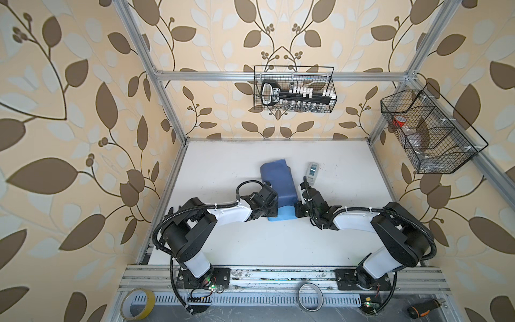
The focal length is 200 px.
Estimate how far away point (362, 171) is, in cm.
108.1
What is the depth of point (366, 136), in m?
1.248
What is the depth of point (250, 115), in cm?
112.3
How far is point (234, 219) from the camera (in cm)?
58.3
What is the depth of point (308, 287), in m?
0.745
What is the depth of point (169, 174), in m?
1.127
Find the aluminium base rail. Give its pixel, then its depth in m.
(282, 280), 0.764 m
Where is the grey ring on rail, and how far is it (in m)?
(310, 296), 0.722 m
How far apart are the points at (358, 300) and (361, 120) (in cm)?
88.9
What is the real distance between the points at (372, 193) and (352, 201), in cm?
12.7
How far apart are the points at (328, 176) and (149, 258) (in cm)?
90.6
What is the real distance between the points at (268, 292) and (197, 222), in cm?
43.5
